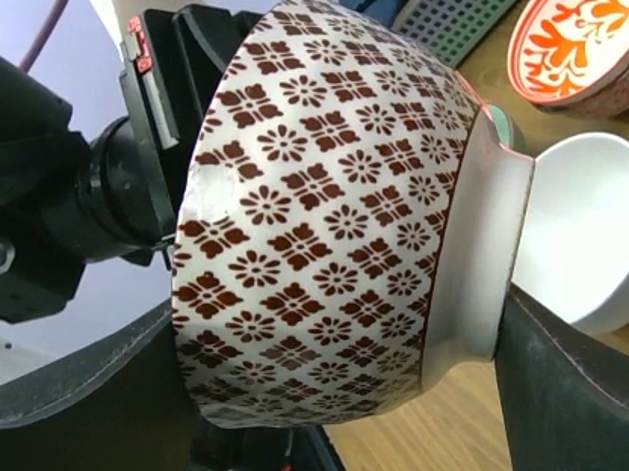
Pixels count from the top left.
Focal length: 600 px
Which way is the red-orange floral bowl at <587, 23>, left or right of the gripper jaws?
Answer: Right, as far as I can tell.
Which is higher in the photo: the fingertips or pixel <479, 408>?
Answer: The fingertips are higher in the photo.
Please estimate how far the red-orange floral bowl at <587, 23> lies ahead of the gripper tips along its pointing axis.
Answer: 30.0 centimeters or so.
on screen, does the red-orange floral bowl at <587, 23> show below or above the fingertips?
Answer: In the picture, the red-orange floral bowl at <587, 23> is above the fingertips.
